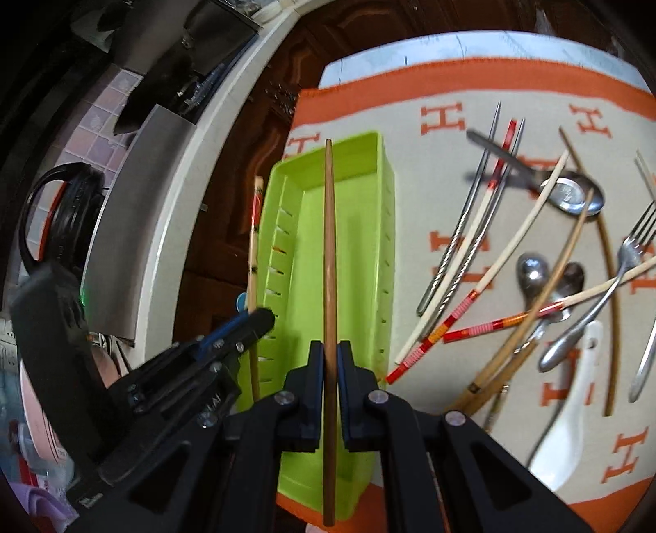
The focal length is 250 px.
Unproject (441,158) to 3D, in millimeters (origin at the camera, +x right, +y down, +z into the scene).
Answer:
(99, -109, 186)

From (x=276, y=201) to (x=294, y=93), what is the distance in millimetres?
421

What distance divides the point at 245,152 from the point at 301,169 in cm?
21.4

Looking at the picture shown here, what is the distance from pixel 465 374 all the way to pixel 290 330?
15.5 centimetres

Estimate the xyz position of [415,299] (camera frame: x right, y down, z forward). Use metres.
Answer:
(0.064, 0.012, 0.178)

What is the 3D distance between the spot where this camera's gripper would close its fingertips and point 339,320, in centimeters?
7.7

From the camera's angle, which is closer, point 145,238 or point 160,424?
point 160,424

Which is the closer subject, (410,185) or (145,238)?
(410,185)

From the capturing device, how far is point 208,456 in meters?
0.048

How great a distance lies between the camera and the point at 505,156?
0.131 meters

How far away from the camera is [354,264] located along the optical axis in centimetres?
20.9

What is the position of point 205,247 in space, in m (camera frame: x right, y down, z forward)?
(-0.174, -0.049, 0.322)

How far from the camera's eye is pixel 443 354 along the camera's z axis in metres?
0.157

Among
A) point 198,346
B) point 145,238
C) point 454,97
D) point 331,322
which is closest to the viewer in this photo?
point 331,322

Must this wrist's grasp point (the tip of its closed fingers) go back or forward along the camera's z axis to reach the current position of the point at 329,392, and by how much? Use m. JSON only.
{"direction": "back", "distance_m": 0.025}

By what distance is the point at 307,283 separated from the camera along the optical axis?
23.1 cm

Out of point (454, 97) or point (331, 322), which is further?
point (454, 97)

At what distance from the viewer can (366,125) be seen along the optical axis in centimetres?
24.1

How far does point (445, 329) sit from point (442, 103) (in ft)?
0.744

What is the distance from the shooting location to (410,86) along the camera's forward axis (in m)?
0.219

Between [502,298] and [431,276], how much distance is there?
5.6 centimetres

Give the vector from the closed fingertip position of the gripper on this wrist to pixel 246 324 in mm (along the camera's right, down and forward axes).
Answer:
(-54, -10, 24)

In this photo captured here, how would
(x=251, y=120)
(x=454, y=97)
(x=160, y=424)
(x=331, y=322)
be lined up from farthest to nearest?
(x=251, y=120) > (x=454, y=97) > (x=331, y=322) > (x=160, y=424)

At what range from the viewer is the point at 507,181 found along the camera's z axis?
15.1 cm

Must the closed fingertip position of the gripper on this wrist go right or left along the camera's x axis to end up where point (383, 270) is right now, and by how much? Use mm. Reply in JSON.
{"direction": "right", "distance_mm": 34}

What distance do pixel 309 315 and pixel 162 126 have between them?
366 mm

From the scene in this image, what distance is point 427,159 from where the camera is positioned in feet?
0.636
